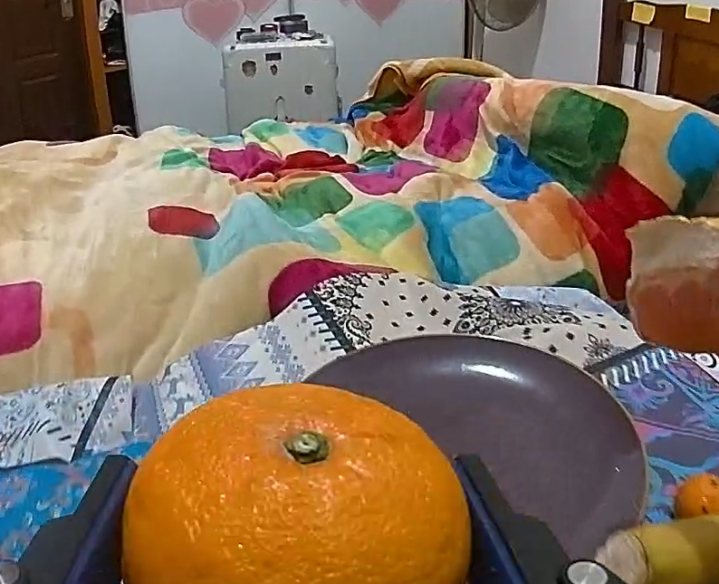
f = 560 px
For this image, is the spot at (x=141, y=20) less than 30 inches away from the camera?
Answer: Nope
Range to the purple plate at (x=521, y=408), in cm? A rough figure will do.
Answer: Estimated at 31 centimetres.
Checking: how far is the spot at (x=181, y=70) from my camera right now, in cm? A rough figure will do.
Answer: 183 centimetres from the camera.
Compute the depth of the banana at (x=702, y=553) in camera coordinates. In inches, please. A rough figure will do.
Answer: Roughly 7 inches.
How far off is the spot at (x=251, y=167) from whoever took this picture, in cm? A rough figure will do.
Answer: Roughly 90 centimetres.
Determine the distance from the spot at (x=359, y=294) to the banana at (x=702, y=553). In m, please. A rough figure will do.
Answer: approx 0.34 metres
